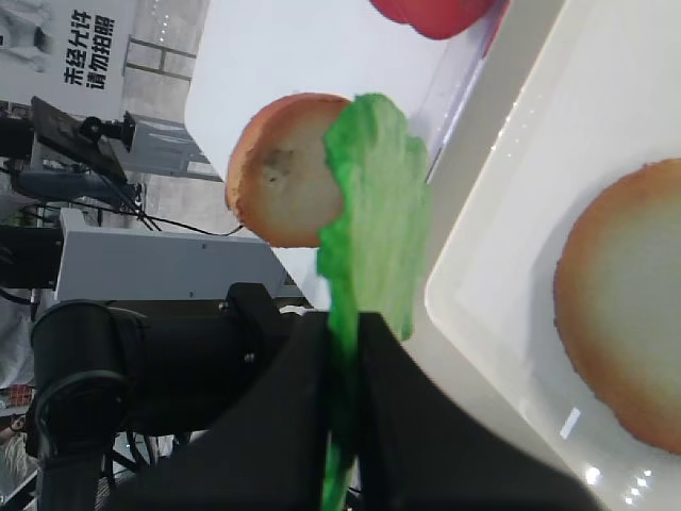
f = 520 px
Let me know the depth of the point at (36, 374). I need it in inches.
14.9
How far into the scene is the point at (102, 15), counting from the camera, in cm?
228.6
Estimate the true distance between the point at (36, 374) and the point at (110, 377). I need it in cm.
6.0
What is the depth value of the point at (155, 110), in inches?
103.5
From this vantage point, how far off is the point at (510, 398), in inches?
9.6
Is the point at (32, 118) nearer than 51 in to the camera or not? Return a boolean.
true
